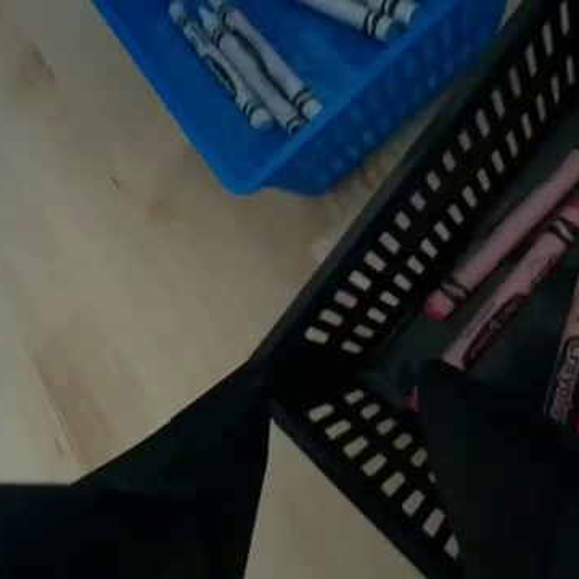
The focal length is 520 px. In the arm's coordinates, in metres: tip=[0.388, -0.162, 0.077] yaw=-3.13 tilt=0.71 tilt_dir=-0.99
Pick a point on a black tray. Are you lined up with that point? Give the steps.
Black tray: at (396, 306)
Where the gripper would land if lowered vertically: (426, 395)
Offset right in the image ≈ -0.005 m
Offset up in the image ≈ 0.029 m
Image right, in the arm's axes = (cos(yaw), sin(yaw)) = (cos(-3.13), sin(-3.13)) = (-1.000, -0.012)
Image up, in the arm's axes = (-sin(yaw), cos(yaw)) = (0.012, -1.000)
Move = offset right × image right + offset up × image up = -0.005 × (-1.000, -0.012) + 0.029 × (0.012, -1.000) = (0.005, -0.029) m
New position = tip + move = (0.388, -0.162) + (0.005, -0.029) = (0.393, -0.191) m
Length of the move = √(0.005² + (-0.029)²) = 0.029 m
Lined up (within 0.02 m)? 0.029 ≥ 0.02, so no
